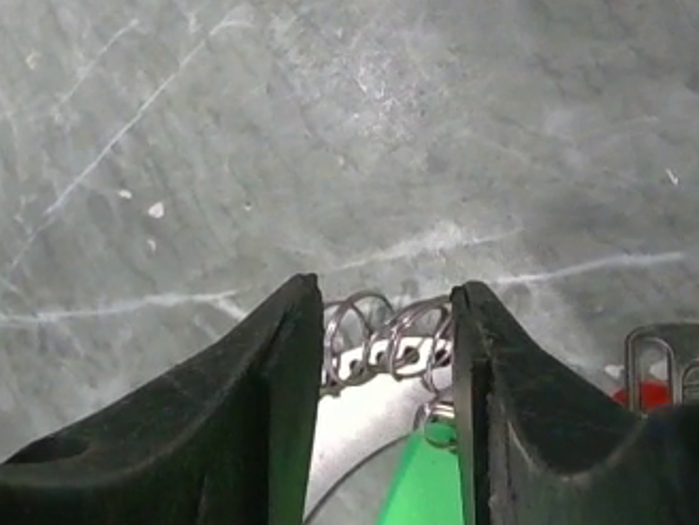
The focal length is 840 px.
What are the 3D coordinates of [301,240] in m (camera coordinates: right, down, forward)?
(-0.012, -0.006, 0.217)

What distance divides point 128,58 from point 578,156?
136 millimetres

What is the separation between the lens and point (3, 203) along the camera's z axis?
11.04 inches

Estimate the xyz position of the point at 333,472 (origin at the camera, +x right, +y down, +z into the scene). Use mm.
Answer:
(-4, 53, 221)

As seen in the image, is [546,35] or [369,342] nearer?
[546,35]

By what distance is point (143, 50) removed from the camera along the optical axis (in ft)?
0.783

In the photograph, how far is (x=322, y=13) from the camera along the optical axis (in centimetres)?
20.4

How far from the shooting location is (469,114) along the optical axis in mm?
187

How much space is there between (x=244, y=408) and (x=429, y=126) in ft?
0.378

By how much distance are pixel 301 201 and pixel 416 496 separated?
0.253ft

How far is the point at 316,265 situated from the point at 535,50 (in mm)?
78

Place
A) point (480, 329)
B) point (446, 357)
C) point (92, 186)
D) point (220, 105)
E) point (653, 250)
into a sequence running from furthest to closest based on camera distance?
point (92, 186) > point (220, 105) > point (446, 357) > point (653, 250) > point (480, 329)

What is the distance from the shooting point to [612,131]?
170mm

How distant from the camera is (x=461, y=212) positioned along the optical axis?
0.191 m

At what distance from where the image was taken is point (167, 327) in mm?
247

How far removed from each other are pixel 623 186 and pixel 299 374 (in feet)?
0.288

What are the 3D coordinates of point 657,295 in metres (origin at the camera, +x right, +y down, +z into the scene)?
(0.064, 0.007, 0.170)

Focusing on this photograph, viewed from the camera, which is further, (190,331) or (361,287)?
(190,331)

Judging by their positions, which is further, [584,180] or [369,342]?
[369,342]

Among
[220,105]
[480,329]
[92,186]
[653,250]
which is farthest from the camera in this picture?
[92,186]

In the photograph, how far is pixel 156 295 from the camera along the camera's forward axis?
9.76 inches

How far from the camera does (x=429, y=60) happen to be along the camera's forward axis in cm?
19.0

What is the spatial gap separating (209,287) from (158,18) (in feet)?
0.250
